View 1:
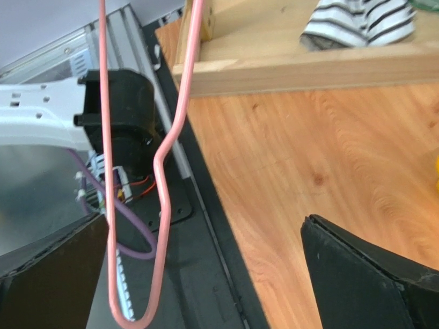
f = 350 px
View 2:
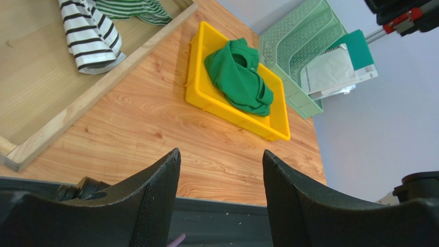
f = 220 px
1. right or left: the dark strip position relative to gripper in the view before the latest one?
right
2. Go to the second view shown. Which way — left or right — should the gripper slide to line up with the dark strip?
left
